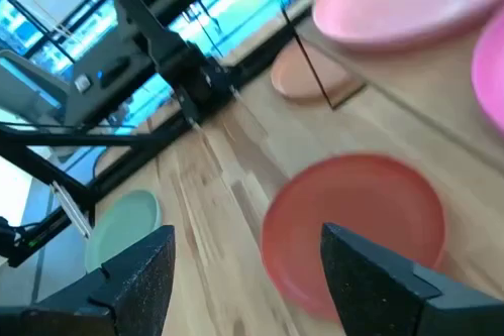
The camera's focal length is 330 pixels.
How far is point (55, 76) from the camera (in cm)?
177.1
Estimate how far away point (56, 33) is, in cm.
287.4
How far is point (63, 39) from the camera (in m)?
2.92
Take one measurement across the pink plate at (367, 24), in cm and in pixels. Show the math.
True size ≈ 14.0 cm
Edge pixels: (316, 25), (473, 25)
Apparent size = 473 − 316 = 157 px
